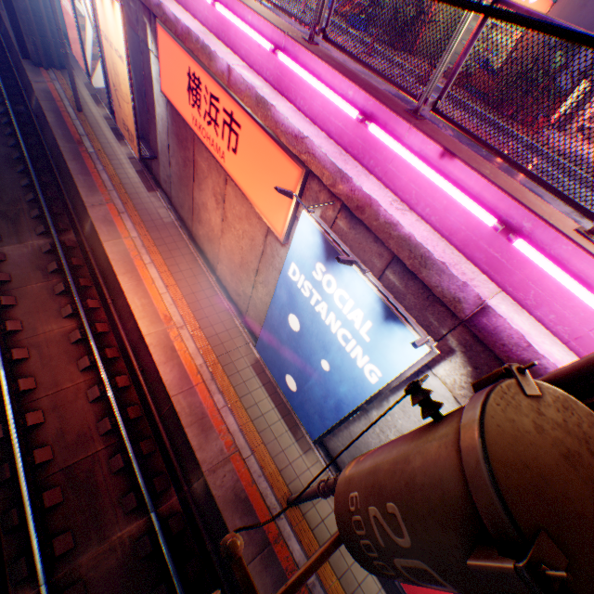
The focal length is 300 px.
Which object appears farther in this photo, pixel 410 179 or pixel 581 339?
pixel 410 179

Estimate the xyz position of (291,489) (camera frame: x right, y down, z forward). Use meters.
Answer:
(-0.12, 4.63, 7.14)

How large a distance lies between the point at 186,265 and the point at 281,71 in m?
6.89

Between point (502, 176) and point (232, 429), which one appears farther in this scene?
point (232, 429)

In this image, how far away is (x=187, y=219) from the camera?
11.0 meters

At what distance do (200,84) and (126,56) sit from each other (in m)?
4.01

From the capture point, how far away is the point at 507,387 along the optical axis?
134 cm

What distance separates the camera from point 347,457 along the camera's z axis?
697cm

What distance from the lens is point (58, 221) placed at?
38.0 feet

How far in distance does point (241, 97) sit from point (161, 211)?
749 cm

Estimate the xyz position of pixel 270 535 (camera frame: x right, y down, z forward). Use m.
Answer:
(-0.58, 5.23, 6.50)

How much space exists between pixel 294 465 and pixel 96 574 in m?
4.64

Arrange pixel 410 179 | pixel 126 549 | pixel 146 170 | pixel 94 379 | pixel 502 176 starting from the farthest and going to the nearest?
pixel 146 170, pixel 94 379, pixel 126 549, pixel 410 179, pixel 502 176

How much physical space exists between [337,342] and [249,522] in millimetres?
4881

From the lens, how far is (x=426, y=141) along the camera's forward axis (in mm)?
3697

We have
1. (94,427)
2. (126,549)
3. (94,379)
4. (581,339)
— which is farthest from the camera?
(94,379)

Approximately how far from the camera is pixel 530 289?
3301 mm

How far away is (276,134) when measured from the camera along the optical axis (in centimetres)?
513

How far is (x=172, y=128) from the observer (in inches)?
369

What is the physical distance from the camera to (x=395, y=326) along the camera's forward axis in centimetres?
371

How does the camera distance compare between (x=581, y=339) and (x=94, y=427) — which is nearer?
(x=581, y=339)

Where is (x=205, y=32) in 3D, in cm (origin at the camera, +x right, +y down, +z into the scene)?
(-198, -573, 643)

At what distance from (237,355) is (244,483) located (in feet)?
10.7
